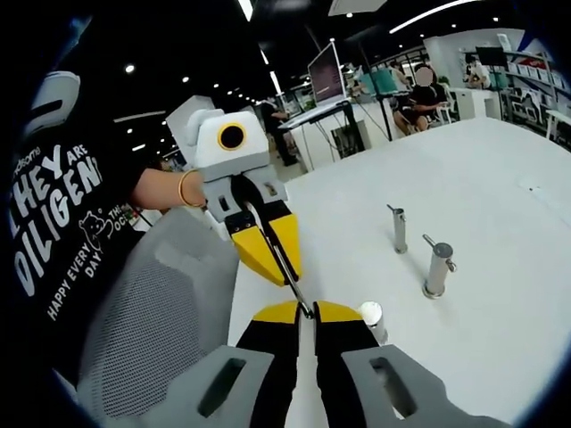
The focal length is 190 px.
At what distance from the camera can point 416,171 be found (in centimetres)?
35.7

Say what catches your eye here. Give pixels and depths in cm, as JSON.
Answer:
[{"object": "cotter pin", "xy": [285, 272], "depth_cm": 12.0}]

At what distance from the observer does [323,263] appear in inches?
10.45

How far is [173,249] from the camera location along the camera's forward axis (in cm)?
29.0

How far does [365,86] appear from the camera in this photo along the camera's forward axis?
1.514 m

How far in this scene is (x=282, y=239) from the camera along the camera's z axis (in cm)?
13.3

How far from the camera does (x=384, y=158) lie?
0.474m

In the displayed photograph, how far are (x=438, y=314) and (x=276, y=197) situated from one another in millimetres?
201

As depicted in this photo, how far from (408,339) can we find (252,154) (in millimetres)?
241

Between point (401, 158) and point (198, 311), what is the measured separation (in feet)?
1.891

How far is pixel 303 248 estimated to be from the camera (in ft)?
1.020

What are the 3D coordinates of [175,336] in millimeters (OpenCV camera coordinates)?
(-183, 177, 201)

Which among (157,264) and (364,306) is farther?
(157,264)

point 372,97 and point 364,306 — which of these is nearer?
point 364,306

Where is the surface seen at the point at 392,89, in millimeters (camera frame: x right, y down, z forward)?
(865, -1179, 1277)

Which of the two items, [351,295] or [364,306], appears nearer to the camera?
[364,306]

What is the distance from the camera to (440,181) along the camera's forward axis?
0.295 m

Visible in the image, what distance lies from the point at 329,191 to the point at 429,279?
0.321 meters
